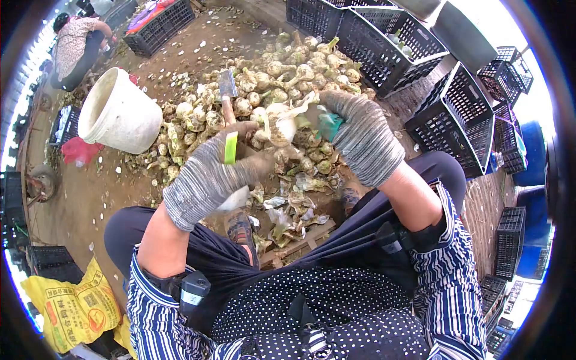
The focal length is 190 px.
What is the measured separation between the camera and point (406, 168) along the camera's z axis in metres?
0.165

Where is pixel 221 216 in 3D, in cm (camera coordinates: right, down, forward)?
(-20.0, 12.9, 62.2)

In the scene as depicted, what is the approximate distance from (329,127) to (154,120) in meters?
0.717

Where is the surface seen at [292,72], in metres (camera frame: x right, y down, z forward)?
(0.044, -0.332, 0.504)

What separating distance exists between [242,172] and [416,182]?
18.8 centimetres

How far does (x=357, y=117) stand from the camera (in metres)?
0.159

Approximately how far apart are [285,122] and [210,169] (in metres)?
0.095

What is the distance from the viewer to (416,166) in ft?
0.831

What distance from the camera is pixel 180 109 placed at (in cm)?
50.4

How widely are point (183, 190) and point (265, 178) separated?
1.562ft

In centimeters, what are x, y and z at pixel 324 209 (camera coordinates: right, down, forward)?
(16.5, 10.6, 63.8)

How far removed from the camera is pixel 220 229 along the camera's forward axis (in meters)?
0.626

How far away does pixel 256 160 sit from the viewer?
0.188 meters

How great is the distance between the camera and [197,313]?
0.807 feet

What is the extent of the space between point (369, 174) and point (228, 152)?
0.144 meters

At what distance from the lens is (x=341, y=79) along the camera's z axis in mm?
476

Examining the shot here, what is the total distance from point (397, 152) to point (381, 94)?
0.551 m

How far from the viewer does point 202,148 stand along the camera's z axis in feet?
0.626
